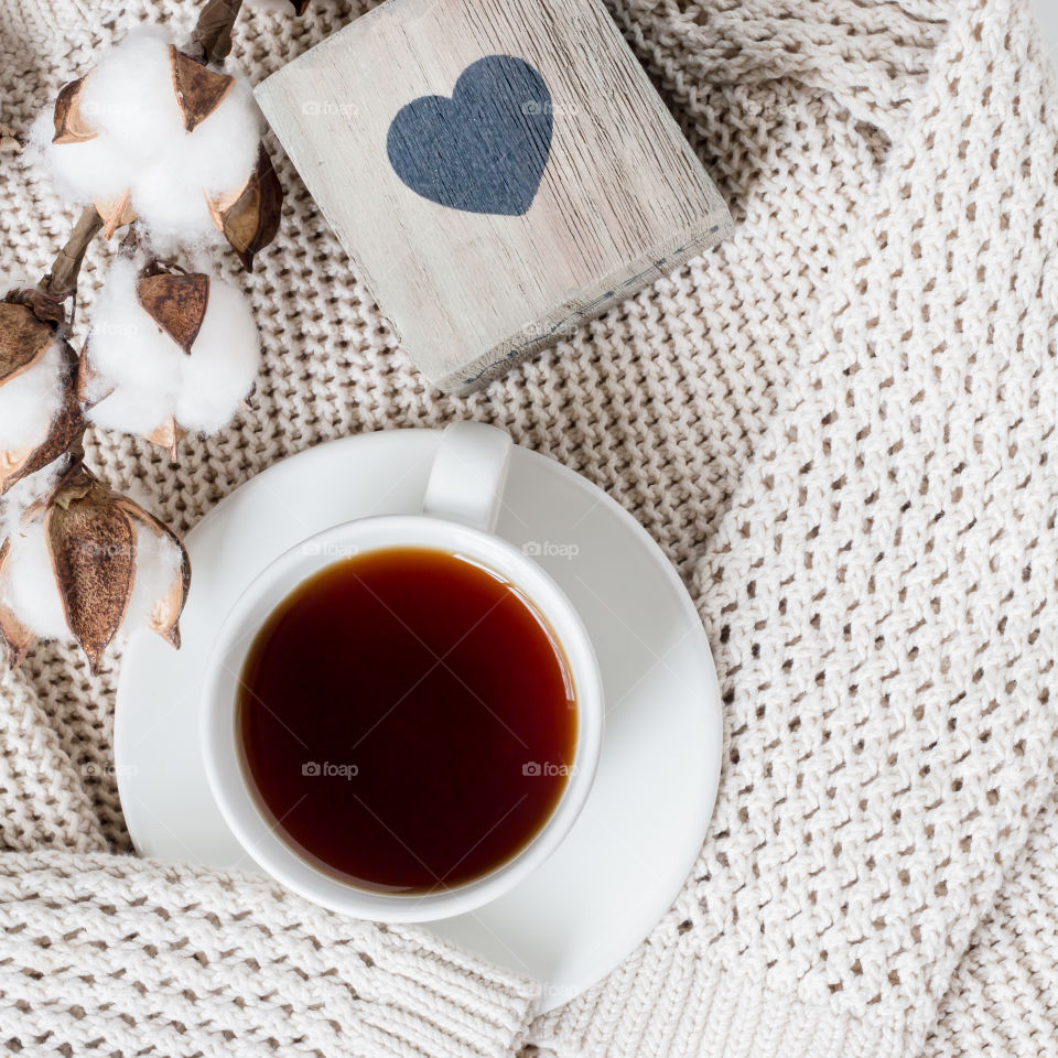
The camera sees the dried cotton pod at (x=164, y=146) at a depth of 37.2cm.
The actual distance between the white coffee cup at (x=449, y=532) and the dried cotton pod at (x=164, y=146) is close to 10.9cm.
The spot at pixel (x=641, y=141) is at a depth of 39.9cm.
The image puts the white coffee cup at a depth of 37.8cm.
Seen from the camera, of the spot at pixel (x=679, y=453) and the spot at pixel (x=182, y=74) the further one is the spot at pixel (x=679, y=453).
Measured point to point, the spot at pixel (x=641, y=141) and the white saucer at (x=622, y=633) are 12.2cm apart.
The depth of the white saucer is 41.3cm.
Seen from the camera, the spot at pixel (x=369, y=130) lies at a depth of 39.9cm.
